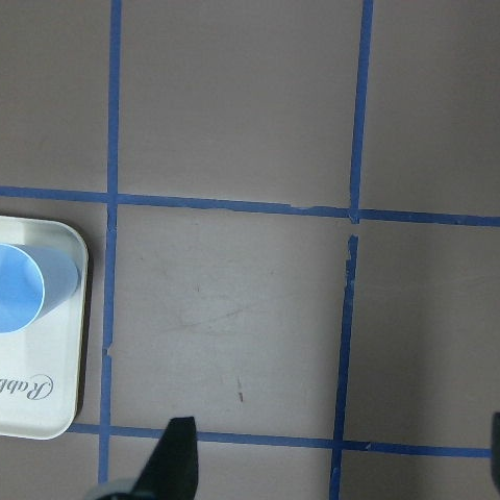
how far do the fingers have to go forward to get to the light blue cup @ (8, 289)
29.8cm

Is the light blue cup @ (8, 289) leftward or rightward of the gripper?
Left

